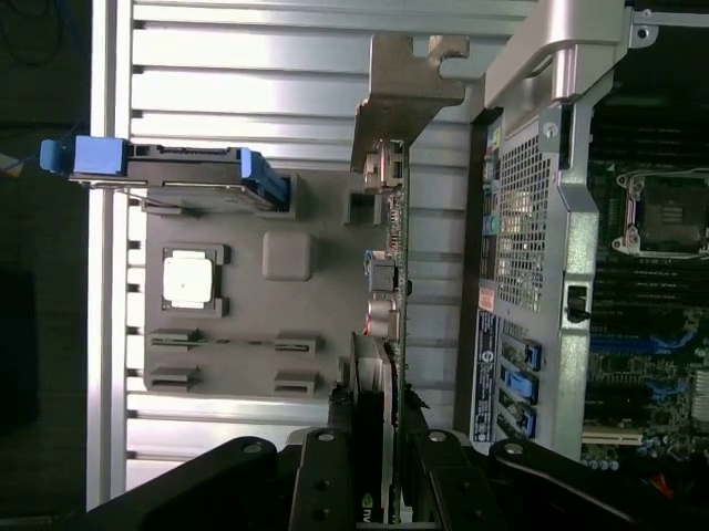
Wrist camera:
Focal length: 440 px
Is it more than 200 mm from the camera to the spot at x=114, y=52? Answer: Yes
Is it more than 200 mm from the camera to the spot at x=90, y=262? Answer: Yes
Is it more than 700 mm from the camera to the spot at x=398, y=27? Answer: No
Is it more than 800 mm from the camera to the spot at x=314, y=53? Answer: No
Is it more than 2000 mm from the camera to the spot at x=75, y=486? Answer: No
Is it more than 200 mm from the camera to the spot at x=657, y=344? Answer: Yes
